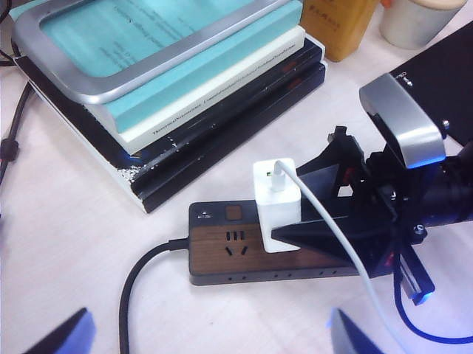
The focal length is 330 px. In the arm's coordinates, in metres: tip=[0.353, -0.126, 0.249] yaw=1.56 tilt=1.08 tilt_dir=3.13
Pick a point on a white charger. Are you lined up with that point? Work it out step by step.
White charger: at (276, 205)
Spot straight below the gripper: below the picture
Error right in the picture ≈ 0.033 m
Error up in the picture ≈ 0.093 m
Picture right, in the arm's axes = (cos(yaw), sin(yaw)) = (cos(1.56), sin(1.56)) = (0.011, 1.000)
Picture up, in the arm's axes = (-sin(yaw), cos(yaw)) = (-1.000, 0.011)
Move = error right × picture right + error up × picture up = 0.033 × (0.011, 1.000) + 0.093 × (-1.000, 0.011) = (-0.093, 0.034) m
Target = tip + move = (0.353, -0.126) + (-0.093, 0.034) = (0.260, -0.092) m
Length of the move = √((-0.093)² + 0.034²) = 0.099 m
Lined up (within 0.02 m)? 0.099 ≥ 0.02, so no
